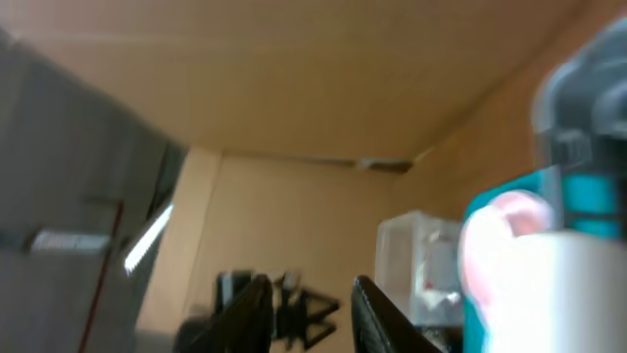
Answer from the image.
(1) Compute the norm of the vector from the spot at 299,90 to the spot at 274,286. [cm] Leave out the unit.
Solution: 37.3
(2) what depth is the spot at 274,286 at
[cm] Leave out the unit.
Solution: 61.8
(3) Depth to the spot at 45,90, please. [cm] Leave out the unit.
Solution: 220.7
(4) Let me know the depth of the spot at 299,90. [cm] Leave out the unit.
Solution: 55.2
